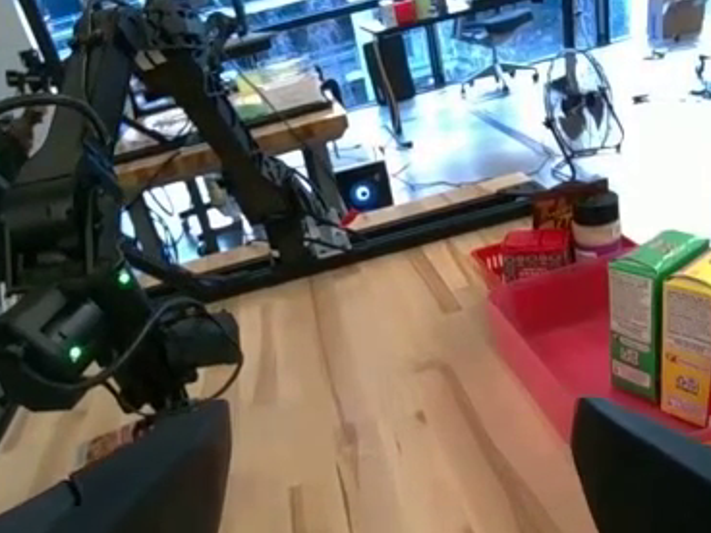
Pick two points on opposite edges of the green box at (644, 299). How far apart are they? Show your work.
True span ≈ 13.4 cm
Opposite edges: (616, 385), (667, 231)
Apparent span = √((667 − 616)² + (385 − 231)²) = 162 px
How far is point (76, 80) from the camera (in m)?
0.494
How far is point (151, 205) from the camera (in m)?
1.894
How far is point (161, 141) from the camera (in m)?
1.828
